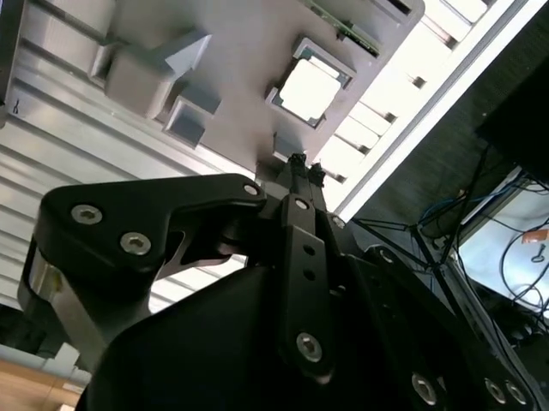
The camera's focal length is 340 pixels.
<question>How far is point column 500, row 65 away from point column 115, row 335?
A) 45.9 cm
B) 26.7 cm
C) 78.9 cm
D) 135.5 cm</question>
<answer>D)</answer>
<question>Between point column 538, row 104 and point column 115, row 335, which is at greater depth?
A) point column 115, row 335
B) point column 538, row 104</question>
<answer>B)</answer>
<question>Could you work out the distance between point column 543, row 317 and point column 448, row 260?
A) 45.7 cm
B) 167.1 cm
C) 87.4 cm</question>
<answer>C)</answer>
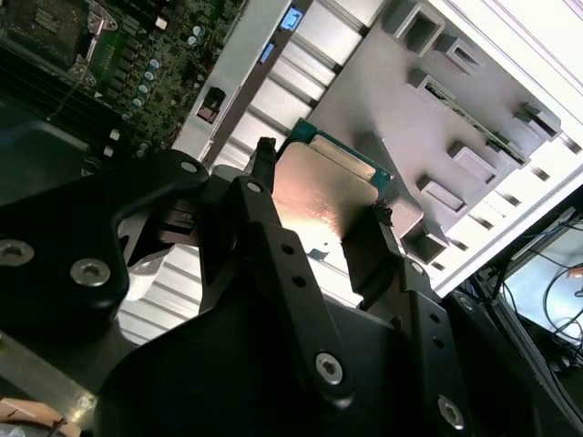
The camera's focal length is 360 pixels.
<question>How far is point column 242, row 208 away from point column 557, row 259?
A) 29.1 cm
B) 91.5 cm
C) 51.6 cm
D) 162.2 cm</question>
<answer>D)</answer>
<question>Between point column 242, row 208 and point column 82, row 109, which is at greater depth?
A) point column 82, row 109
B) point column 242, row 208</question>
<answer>A)</answer>
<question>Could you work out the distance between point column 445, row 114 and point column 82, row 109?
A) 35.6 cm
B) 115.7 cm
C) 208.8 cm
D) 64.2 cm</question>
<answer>A)</answer>
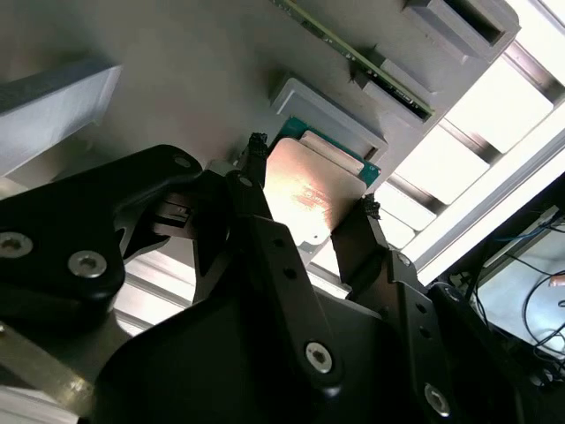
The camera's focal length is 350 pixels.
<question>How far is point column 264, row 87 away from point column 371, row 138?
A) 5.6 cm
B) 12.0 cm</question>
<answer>A)</answer>
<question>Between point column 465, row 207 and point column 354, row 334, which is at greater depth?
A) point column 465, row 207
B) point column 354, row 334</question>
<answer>A)</answer>
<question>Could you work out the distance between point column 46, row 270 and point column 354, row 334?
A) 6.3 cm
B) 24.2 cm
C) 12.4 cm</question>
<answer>A)</answer>
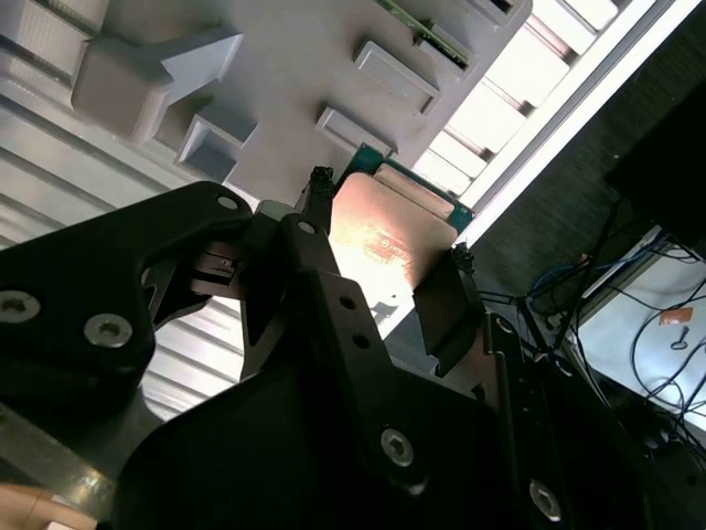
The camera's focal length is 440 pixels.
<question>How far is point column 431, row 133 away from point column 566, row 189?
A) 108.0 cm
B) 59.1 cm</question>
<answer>A)</answer>
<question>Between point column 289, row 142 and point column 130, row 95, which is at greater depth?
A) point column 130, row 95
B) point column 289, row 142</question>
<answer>B)</answer>
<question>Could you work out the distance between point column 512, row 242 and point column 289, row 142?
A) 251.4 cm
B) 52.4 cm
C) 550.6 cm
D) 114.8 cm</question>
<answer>D)</answer>
